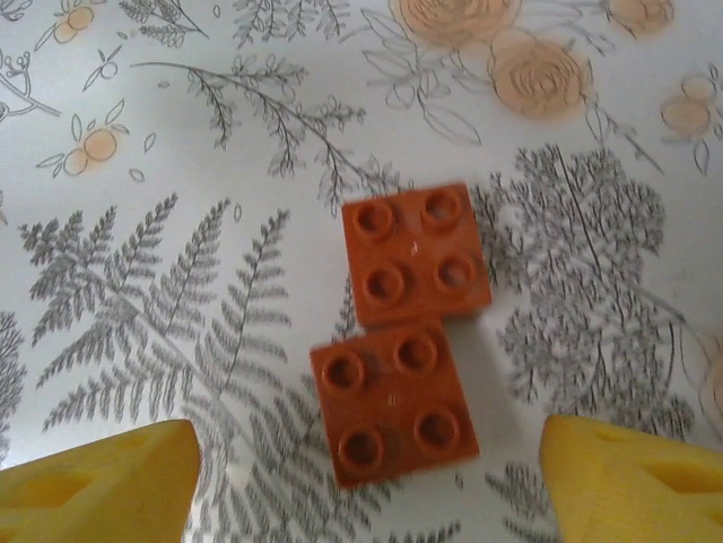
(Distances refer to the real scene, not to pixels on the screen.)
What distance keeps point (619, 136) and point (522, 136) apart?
0.03 metres

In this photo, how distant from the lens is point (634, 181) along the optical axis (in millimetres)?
123

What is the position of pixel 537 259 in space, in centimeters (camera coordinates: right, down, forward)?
(4.7, -0.3, 12.0)

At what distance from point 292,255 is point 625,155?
100 mm

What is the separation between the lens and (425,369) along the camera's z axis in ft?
0.31

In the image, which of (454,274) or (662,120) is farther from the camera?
(662,120)

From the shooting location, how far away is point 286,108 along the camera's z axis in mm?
143

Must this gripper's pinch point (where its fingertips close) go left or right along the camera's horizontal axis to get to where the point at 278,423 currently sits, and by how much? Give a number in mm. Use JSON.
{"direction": "left", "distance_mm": 24}

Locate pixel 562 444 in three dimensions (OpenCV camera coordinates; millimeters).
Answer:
(37, 33, 83)

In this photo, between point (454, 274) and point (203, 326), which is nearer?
point (454, 274)

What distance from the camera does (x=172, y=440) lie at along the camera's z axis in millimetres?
83

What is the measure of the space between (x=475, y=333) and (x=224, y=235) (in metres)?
0.08

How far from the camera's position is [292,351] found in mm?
122

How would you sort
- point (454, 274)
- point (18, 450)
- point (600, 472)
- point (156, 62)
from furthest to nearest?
point (156, 62) > point (18, 450) > point (454, 274) > point (600, 472)

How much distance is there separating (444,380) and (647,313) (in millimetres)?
60

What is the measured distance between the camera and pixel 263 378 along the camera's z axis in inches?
4.77

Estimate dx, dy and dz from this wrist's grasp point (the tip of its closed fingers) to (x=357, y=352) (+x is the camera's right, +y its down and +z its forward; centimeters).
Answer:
(-0.3, -1.7, 0.7)

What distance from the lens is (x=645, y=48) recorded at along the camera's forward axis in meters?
0.13

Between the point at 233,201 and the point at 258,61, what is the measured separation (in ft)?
0.17

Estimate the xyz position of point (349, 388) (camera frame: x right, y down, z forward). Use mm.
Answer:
(-3, 25, 96)

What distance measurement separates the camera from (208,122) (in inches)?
5.73

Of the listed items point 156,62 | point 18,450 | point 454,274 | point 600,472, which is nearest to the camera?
point 600,472

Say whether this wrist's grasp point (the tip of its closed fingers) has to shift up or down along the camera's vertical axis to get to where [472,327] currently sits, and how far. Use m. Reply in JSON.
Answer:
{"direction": "up", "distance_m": 0.021}

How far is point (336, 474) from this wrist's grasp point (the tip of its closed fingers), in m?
0.01

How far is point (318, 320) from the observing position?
0.12 meters

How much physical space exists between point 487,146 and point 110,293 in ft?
0.40

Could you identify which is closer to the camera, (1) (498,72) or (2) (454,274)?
(2) (454,274)
